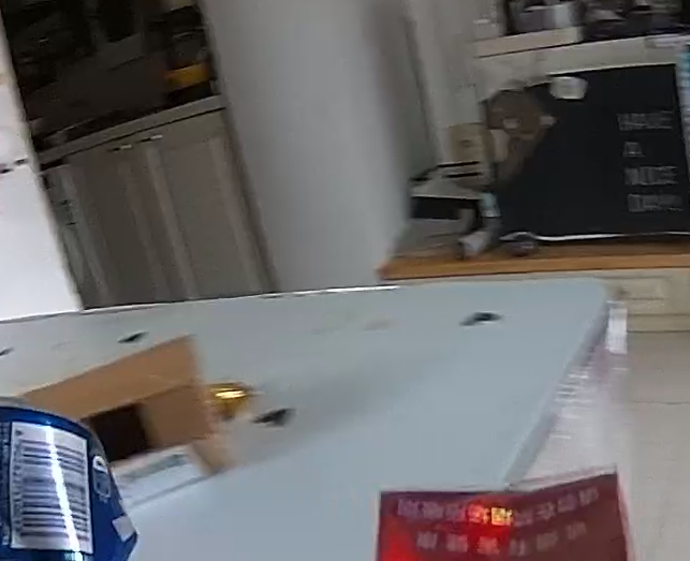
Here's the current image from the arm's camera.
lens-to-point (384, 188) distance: 2.6 meters
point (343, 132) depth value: 2.5 meters
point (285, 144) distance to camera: 2.6 meters
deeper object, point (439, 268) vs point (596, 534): Point (439, 268)
